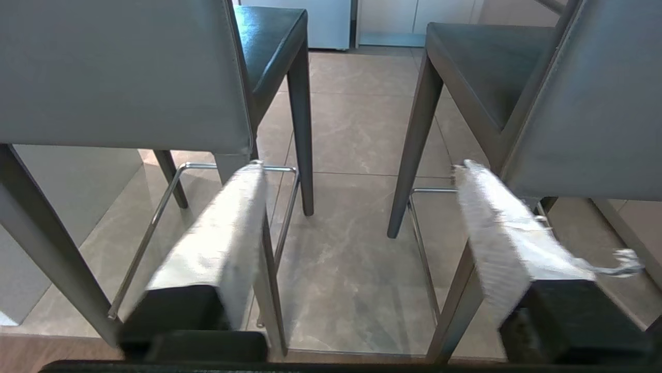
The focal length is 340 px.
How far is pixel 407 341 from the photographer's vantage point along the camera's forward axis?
0.737m

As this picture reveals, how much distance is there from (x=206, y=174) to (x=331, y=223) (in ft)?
1.557

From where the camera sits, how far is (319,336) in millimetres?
742

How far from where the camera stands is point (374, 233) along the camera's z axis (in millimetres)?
963

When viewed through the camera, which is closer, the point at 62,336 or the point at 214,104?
the point at 214,104

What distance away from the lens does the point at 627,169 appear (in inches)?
11.43

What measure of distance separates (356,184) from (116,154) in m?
0.761

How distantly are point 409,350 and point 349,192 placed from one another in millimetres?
509

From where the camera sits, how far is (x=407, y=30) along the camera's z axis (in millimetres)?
1941

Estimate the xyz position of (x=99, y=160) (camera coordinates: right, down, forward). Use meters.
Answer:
(-0.675, -0.086, 0.963)

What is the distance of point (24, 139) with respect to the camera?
0.357 meters

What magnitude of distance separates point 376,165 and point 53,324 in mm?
984

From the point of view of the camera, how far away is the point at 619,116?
0.257 meters

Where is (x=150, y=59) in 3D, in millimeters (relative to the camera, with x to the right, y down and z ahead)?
(-157, -113, 287)

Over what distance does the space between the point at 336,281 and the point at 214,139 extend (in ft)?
1.936

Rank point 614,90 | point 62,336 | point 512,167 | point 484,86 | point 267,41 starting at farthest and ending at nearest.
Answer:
point 62,336 → point 267,41 → point 484,86 → point 512,167 → point 614,90

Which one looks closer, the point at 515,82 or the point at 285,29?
the point at 515,82

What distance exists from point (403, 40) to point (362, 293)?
1.661 metres

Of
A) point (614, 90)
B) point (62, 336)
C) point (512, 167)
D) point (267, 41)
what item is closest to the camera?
point (614, 90)

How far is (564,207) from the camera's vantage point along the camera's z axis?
1.049 metres

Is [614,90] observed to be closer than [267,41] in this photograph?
Yes

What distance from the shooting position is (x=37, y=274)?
0.778 metres

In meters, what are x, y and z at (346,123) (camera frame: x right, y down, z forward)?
(0.056, -0.281, 1.396)
